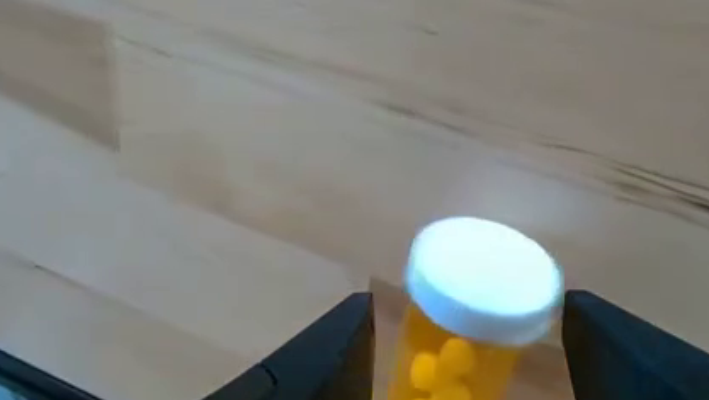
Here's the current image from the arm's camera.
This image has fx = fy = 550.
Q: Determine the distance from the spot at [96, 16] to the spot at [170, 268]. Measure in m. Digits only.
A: 0.064
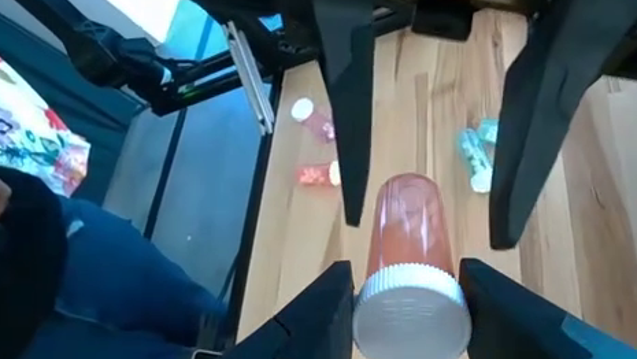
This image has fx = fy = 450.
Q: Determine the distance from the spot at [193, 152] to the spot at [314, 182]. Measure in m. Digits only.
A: 1.756
